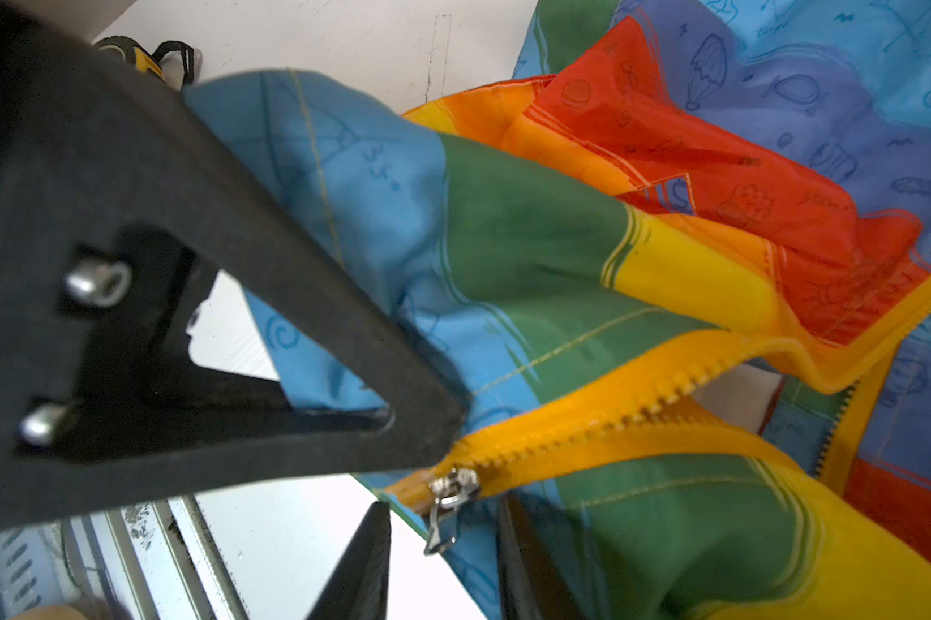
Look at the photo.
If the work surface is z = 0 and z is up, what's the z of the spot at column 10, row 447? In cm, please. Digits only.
16.8
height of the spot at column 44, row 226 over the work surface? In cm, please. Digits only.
18.0
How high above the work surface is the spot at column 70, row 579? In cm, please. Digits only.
0.0
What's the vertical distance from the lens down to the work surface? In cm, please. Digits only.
21.2
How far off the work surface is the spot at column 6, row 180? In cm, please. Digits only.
18.4
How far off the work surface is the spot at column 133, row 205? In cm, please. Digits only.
17.6
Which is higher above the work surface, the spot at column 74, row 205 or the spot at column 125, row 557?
spot at column 74, row 205
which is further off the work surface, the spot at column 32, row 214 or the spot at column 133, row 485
spot at column 32, row 214
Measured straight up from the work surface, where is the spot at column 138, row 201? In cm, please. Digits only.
17.6
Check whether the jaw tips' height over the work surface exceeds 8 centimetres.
Yes
